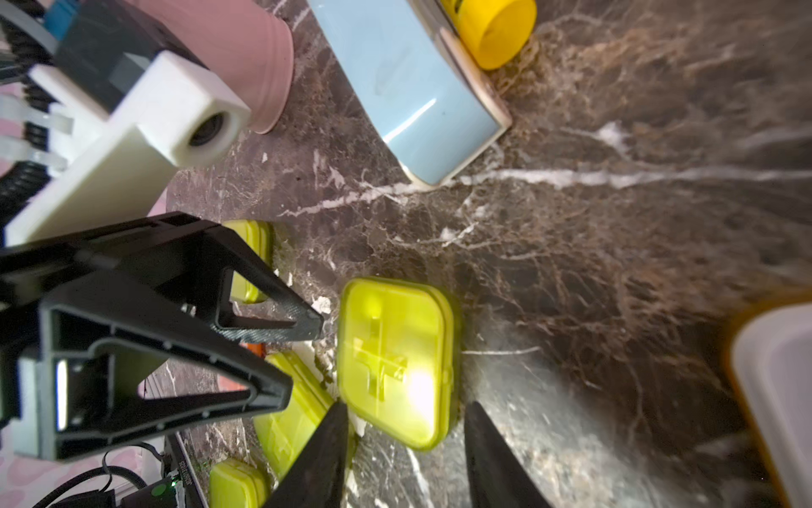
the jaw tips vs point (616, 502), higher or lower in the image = higher
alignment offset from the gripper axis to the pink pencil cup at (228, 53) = 12cm to the left, then 12cm up
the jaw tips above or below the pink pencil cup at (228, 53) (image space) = below
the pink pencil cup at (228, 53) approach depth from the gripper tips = 17cm
